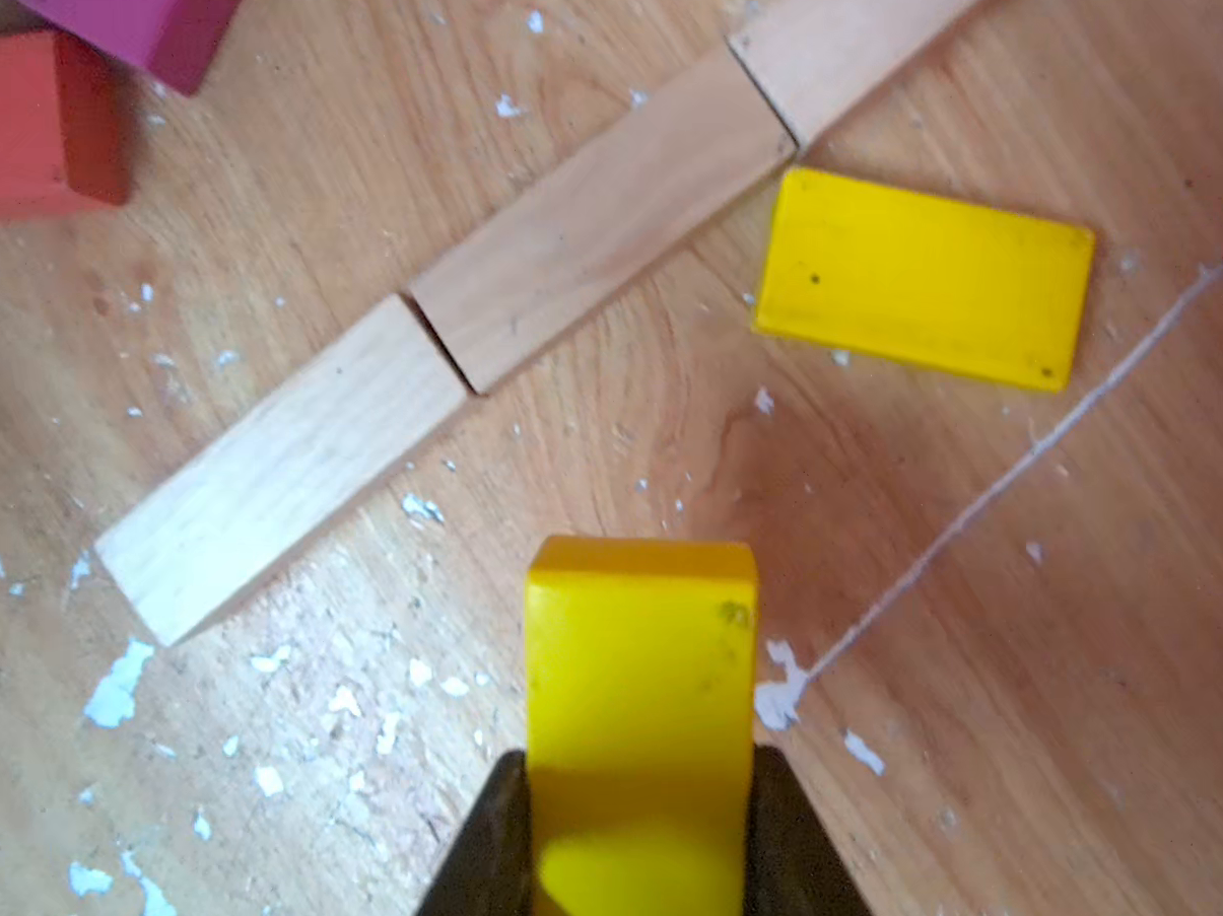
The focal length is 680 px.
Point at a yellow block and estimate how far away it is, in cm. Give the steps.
Location: (636, 611)
Edges: (529, 777), (749, 783)
Size in the image = √((749 - 529)² + (783 - 777)²) = 220 px
True size ≈ 2.7 cm
Distance from the camera = focal length · true size / size in the image = 680 · 2.7 / 220 = 8.3 cm
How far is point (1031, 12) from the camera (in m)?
0.143
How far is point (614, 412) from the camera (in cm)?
14.5
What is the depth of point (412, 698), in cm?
14.6
